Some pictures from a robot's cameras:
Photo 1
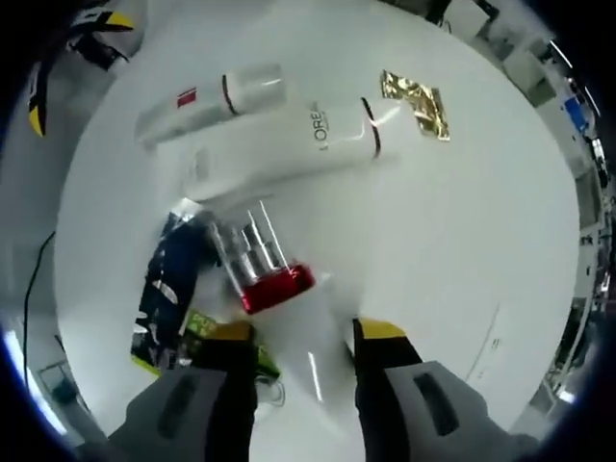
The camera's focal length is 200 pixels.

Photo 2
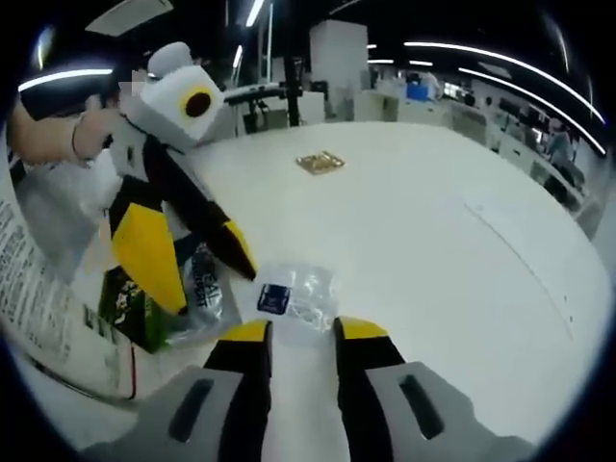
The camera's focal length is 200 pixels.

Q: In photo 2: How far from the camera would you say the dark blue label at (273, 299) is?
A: Looks like 13.7 cm.
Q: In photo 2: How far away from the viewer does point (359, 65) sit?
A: Its depth is about 288.6 cm.
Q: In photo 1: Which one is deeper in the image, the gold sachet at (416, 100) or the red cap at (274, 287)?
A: The gold sachet, it's more distant.
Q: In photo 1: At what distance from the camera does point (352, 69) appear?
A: It's roughly 14.1 cm from the lens.
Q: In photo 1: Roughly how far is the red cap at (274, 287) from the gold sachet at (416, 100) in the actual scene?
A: It comes to 19.2 cm.
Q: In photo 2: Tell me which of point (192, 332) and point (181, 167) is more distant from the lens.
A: The farther one is point (181, 167).
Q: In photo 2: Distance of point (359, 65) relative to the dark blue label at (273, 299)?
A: Best guess: 441.0 cm.
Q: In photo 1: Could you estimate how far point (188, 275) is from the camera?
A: 11.9 cm from the camera.
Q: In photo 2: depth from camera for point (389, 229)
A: About 18.9 cm from the camera.
